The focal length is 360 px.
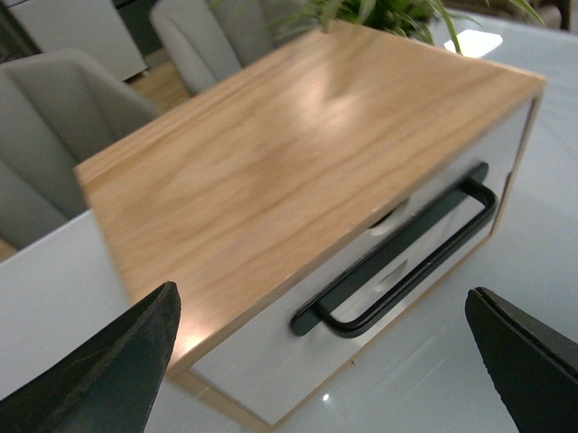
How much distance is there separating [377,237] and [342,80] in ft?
0.600

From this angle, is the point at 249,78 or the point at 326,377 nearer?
the point at 326,377

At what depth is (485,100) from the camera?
0.283 m

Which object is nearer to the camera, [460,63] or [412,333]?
[460,63]

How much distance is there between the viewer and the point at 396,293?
0.247m

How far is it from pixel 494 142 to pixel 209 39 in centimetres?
96.1

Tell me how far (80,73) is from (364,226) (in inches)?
36.03

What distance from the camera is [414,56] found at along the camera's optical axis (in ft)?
1.172

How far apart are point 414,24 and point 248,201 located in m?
0.472

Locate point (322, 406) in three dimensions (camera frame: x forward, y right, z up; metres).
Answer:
(0.364, 0.035, -0.188)

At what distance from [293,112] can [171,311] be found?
27.9 cm

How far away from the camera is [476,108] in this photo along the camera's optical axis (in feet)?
0.916

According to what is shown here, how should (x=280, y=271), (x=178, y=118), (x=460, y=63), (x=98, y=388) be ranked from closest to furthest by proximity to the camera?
(x=98, y=388), (x=280, y=271), (x=460, y=63), (x=178, y=118)

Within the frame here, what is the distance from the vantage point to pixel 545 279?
39.9cm

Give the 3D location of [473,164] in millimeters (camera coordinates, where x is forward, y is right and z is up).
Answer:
(290, 150, 46)

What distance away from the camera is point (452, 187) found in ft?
0.938

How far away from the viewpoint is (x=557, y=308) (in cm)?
37.6

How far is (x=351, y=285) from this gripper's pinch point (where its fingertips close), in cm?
16.2

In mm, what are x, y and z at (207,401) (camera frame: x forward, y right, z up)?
(241, -55, -121)

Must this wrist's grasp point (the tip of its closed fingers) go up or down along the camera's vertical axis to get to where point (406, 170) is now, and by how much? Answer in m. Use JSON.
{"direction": "up", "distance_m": 0.057}

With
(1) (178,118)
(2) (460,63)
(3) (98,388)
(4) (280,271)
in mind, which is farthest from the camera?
(1) (178,118)

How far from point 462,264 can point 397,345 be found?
0.131 meters

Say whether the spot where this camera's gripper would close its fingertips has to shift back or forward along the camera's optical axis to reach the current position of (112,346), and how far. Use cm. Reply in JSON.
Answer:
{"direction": "back", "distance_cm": 2.9}

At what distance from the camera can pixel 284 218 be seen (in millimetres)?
247

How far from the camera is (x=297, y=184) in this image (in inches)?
10.56

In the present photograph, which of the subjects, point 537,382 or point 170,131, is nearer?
point 537,382

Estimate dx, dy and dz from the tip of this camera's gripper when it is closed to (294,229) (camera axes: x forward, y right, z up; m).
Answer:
(0.137, -0.005, 0.016)
